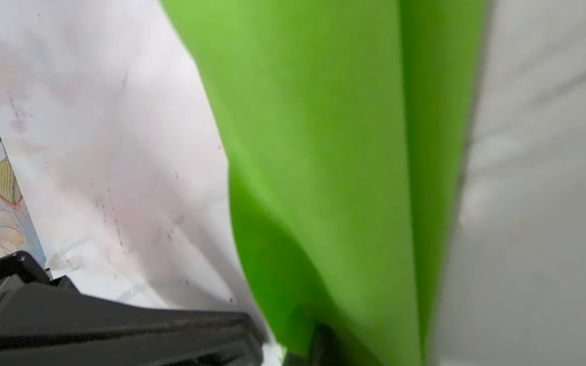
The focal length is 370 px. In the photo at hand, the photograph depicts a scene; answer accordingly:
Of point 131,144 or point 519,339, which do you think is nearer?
point 519,339

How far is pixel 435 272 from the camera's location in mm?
66

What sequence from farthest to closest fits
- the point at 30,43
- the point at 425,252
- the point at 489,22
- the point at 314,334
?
1. the point at 30,43
2. the point at 314,334
3. the point at 425,252
4. the point at 489,22

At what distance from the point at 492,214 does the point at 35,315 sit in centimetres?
13.2

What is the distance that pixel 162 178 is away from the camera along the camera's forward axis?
5.48 inches

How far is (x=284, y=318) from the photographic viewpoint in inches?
4.01

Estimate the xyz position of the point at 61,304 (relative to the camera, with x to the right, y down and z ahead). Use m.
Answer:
(-0.073, 0.035, 0.125)

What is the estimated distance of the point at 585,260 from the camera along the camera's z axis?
1.89 inches

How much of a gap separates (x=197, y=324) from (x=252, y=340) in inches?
0.68

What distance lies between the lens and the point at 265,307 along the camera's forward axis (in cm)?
10.6

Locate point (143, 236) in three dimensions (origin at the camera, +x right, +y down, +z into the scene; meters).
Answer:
(-0.069, 0.022, 0.180)

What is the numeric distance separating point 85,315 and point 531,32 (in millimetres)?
134

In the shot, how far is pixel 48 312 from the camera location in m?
0.123

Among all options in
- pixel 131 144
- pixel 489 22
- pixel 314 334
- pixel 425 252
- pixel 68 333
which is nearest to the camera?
pixel 489 22

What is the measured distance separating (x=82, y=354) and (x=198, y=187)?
0.172ft

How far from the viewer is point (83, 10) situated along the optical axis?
13.5 centimetres

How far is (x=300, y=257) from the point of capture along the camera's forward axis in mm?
91

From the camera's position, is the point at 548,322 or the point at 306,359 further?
the point at 306,359

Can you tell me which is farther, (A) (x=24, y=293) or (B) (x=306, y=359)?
(A) (x=24, y=293)

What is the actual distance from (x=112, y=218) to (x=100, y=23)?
112 mm

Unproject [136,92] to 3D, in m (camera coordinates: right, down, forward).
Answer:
(-0.053, -0.030, 0.126)

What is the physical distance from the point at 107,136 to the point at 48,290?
0.064 metres

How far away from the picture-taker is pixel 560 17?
39 millimetres
